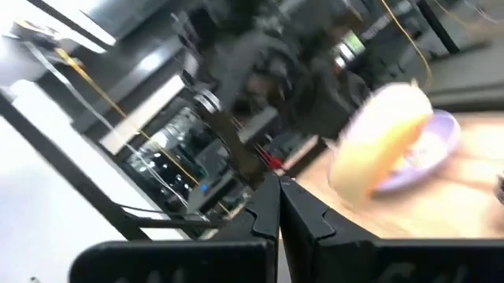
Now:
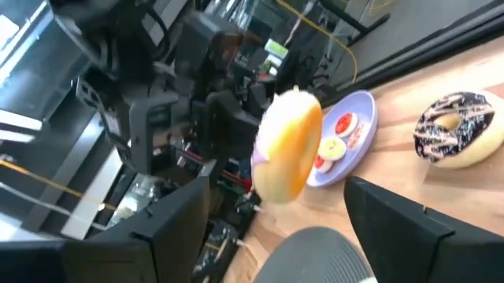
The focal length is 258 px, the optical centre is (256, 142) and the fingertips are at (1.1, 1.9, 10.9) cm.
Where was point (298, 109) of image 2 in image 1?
[417, 107]
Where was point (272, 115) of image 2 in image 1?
[380, 103]
